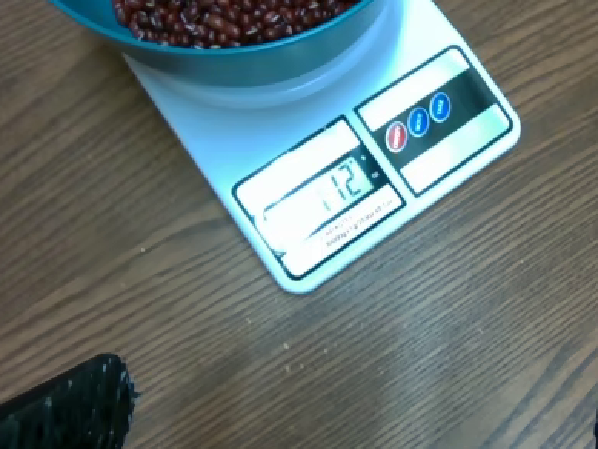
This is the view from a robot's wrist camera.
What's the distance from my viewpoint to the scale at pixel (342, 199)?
247 millimeters
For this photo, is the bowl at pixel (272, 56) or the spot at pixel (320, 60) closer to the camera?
The bowl at pixel (272, 56)
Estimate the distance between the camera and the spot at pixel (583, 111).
263 millimeters
